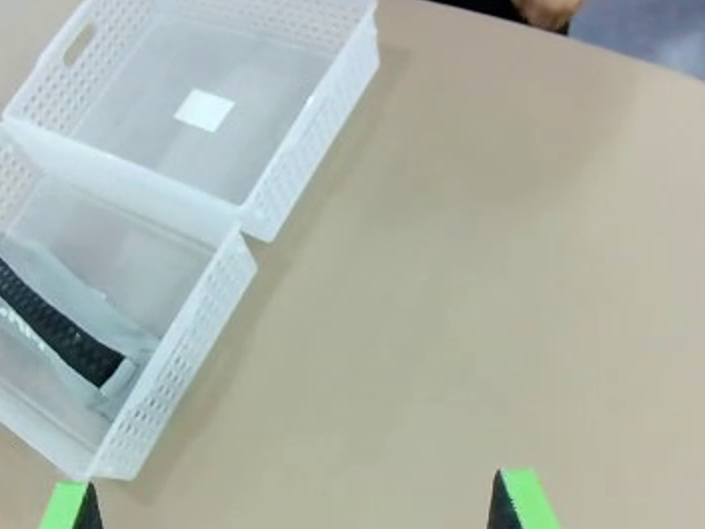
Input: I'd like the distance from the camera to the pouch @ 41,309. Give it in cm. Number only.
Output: 48.7
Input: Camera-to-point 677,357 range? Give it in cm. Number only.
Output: 46.7
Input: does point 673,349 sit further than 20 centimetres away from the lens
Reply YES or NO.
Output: YES
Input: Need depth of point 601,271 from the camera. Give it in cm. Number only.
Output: 50.5
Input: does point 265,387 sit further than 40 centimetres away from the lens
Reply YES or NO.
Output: YES
